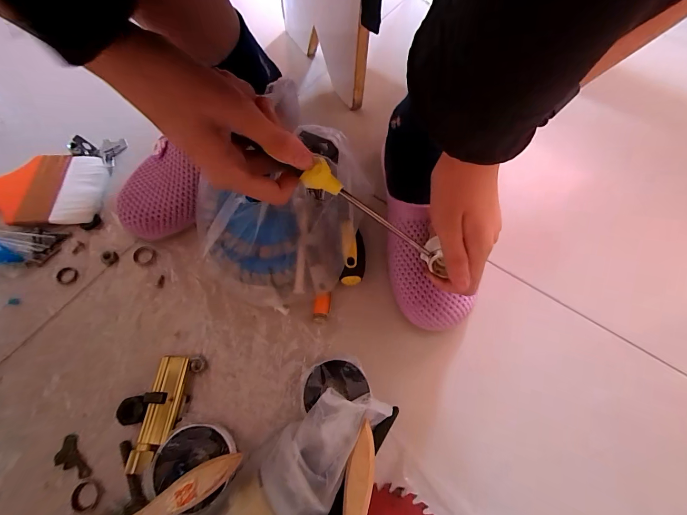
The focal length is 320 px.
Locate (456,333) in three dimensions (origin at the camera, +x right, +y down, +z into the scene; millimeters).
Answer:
(117, 79, 327)

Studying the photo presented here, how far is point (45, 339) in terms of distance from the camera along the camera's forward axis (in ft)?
0.979

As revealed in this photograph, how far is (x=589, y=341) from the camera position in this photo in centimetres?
33.4

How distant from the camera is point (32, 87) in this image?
84.9cm

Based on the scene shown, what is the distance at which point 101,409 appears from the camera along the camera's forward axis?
275 mm

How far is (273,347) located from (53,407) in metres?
0.193

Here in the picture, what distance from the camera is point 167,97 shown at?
18.2 centimetres

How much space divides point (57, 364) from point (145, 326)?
81mm

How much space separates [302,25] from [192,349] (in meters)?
0.463

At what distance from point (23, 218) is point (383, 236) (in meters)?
0.392

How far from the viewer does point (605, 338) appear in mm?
335

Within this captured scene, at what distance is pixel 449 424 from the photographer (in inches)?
11.36

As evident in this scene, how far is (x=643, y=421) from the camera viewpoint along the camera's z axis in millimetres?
303

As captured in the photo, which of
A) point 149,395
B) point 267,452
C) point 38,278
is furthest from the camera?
point 38,278

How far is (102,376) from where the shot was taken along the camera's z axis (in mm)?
286

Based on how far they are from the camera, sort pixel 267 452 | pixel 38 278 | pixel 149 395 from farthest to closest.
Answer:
pixel 38 278 → pixel 149 395 → pixel 267 452

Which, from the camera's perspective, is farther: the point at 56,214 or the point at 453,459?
the point at 56,214

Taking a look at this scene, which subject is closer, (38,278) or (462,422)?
(462,422)

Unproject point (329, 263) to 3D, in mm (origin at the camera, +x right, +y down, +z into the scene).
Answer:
(-15, 6, 326)

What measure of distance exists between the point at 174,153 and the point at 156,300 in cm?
15.6

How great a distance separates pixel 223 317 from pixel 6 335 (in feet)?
0.661

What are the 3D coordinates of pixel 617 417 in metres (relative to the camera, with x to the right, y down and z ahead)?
(0.267, 0.155, 0.306)

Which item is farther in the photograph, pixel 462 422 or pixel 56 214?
pixel 56 214
